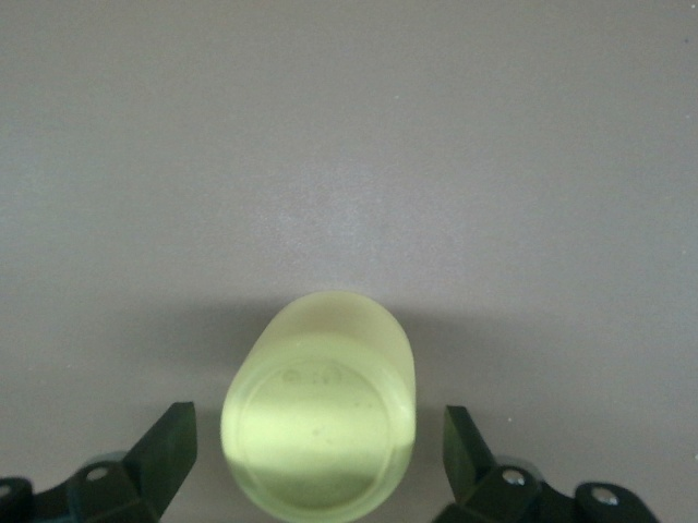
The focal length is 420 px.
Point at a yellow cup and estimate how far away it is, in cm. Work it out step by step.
Position in the image: (319, 418)
Endpoints: (224, 406), (414, 406)
Apparent size = 414 - 224 = 190 px
Physical size: about 5.5 cm
Distance = focal length * physical size / apparent size = 420 * 5.5 / 190 = 12.2 cm
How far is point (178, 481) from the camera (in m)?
0.134
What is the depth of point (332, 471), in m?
0.117
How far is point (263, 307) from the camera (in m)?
0.202
